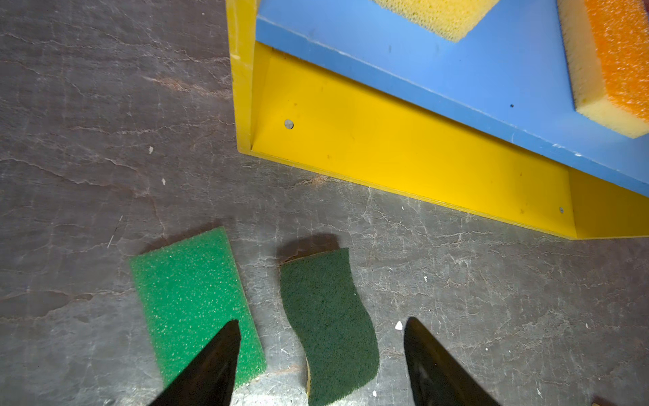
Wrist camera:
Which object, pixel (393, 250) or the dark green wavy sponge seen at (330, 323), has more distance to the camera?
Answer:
Pixel (393, 250).
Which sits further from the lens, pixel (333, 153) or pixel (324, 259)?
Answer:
Pixel (333, 153).
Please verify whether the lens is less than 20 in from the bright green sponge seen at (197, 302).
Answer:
Yes.
